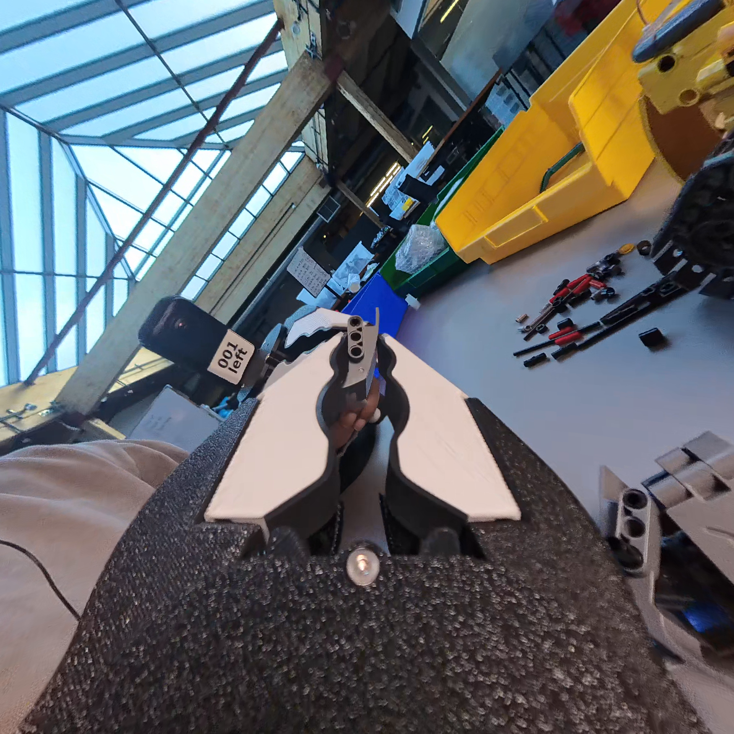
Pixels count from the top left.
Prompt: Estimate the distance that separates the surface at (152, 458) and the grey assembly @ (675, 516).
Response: 434 mm

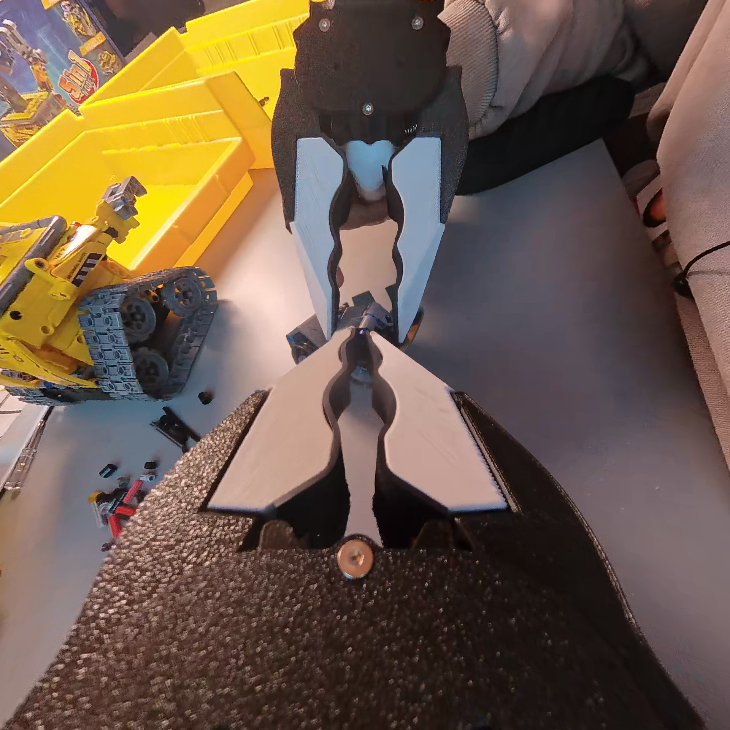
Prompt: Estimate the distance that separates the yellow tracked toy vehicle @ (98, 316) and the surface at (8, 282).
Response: 44 mm

